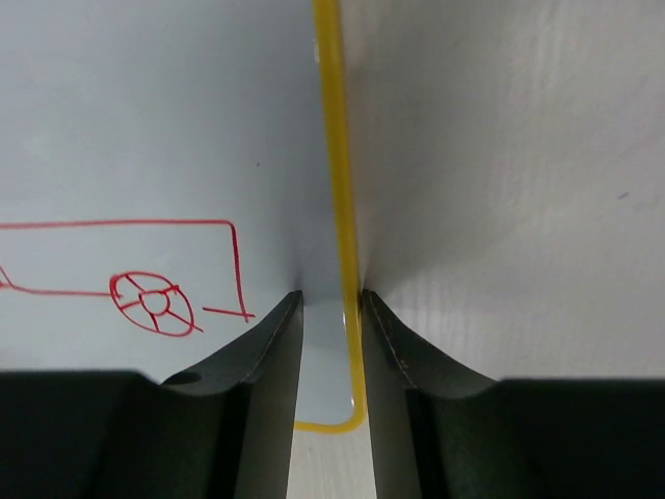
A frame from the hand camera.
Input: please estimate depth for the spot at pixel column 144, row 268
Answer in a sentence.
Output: From the lens, the spot at pixel column 144, row 268 is about 170 millimetres away.
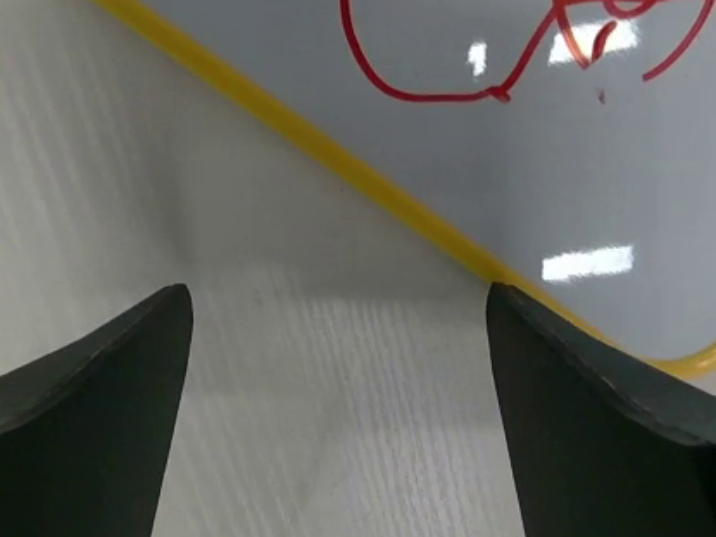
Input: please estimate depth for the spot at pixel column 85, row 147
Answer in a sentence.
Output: From the lens, the spot at pixel column 85, row 147 is about 149 millimetres away.
